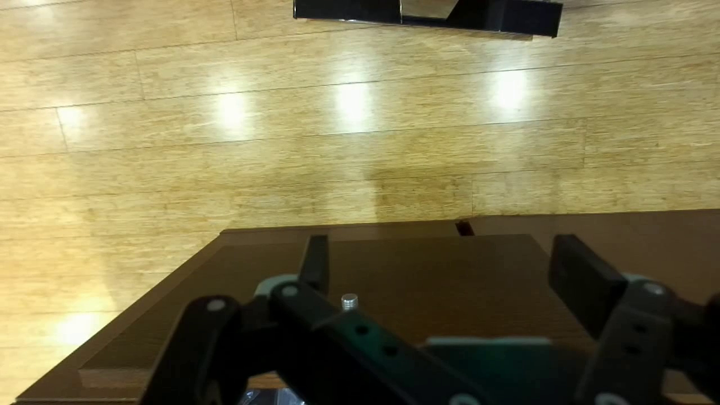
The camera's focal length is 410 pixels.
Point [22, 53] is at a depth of one hundred twenty centimetres.
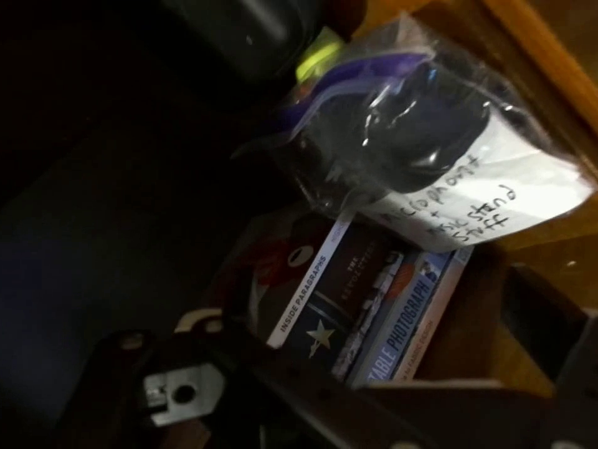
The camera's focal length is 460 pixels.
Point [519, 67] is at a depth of twenty-three centimetres.
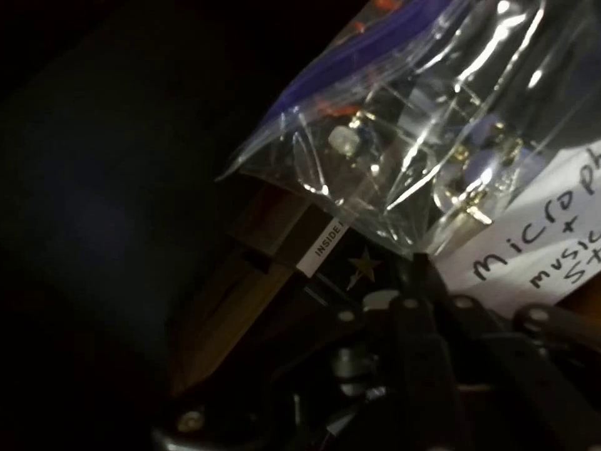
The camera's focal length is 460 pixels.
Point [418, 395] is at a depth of eight centimetres.
